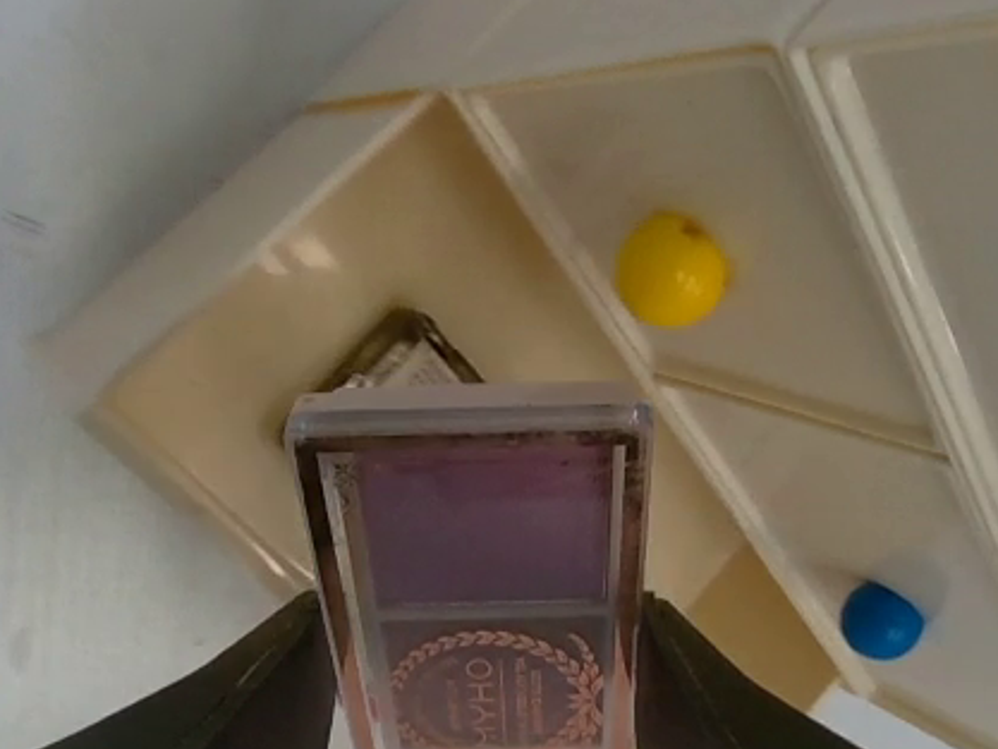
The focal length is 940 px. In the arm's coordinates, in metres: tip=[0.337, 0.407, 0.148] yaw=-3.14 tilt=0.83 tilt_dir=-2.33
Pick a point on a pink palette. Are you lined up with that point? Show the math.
Pink palette: at (472, 510)
Spot straight below the gripper: (485, 611)
Error right in the image ≈ -0.012 m
Error up in the image ≈ 0.023 m
Image right, in the arm's axes = (cos(yaw), sin(yaw)) = (cos(-3.14), sin(-3.14)) = (-1.000, -0.002)
Image up, in the arm's axes = (-sin(yaw), cos(yaw)) = (0.002, -1.000)
Move = error right × image right + error up × image up = -0.012 × (-1.000, -0.002) + 0.023 × (0.002, -1.000) = (0.012, -0.023) m
Goal = tip + move = (0.337, 0.407) + (0.012, -0.023) = (0.349, 0.384) m
Length of the move = √(0.012² + (-0.023)²) = 0.026 m
Lined up (within 0.02 m)? 0.026 ≥ 0.02, so no
